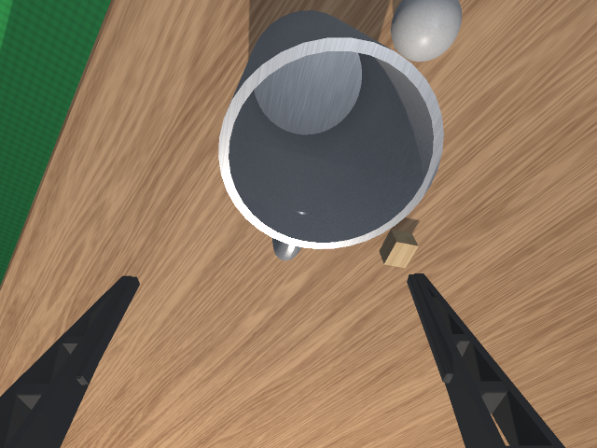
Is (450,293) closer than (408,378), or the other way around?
(450,293)

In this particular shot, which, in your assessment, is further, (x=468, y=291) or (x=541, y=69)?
(x=468, y=291)

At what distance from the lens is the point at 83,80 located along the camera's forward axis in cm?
18.8

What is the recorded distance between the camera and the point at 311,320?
0.322 m

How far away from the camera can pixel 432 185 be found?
23.9 cm

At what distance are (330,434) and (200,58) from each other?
19.61 inches

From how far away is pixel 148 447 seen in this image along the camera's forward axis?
1.544 ft

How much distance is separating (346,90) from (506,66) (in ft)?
0.312

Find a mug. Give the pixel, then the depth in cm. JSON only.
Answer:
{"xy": [327, 135], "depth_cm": 20.0}

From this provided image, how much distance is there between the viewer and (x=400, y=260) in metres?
0.259

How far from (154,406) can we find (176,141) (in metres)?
0.351

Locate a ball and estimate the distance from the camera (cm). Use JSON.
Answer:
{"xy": [425, 28], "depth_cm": 15.2}

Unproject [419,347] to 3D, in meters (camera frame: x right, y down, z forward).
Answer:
(0.130, 0.133, 0.357)

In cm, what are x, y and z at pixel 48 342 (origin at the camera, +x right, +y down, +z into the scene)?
(-24.4, 11.5, 32.3)

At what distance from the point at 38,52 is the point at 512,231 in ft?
3.408

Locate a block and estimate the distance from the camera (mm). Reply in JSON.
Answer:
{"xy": [398, 248], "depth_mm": 251}

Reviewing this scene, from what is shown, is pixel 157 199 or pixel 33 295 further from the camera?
pixel 33 295

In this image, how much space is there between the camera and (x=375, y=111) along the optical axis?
162 millimetres

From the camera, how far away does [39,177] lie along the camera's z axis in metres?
0.980

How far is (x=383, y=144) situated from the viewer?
0.474 ft
